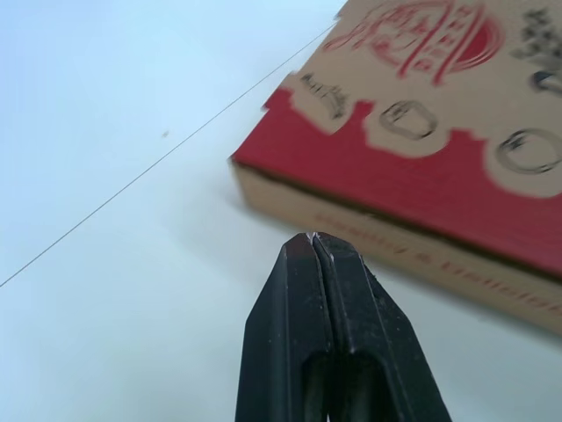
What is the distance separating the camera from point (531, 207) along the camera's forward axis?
0.13 meters

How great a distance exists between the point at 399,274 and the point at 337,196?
0.178 ft

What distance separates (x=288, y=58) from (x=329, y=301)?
0.23 m

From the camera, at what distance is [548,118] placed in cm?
14.8

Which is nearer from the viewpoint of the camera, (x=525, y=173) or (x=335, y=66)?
(x=525, y=173)

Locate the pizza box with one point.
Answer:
[421, 149]

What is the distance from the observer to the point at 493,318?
0.504 feet

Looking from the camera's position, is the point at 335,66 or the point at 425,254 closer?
the point at 425,254

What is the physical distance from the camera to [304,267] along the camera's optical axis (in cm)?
7.3

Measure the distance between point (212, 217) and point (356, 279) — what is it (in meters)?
0.14

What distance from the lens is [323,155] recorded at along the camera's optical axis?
0.502ft

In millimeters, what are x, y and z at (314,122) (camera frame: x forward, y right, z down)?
(163, 15, -42)

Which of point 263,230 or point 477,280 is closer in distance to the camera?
point 477,280

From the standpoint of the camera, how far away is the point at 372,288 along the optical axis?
0.07 m

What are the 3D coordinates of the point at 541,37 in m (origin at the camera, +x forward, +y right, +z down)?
(0.173, 0.130, -0.088)

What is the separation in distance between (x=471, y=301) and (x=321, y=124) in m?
0.11

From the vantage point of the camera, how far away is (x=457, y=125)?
15.2 centimetres

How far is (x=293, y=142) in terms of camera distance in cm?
15.9
